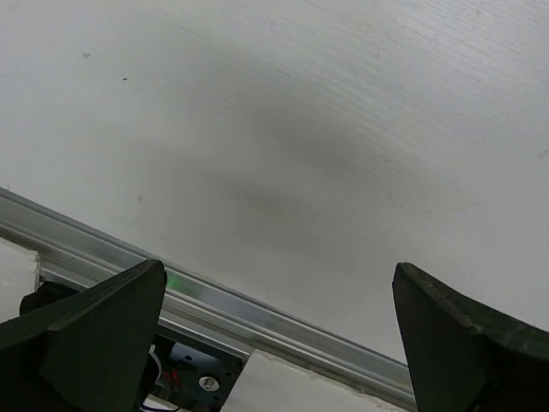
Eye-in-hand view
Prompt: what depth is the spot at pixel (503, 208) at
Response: About 27.0 cm.

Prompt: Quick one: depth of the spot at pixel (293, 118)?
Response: Around 27.2 cm.

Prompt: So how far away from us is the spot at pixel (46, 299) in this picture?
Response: I'd estimate 37.7 cm.

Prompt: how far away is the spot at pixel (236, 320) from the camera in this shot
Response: It's about 36.2 cm away.

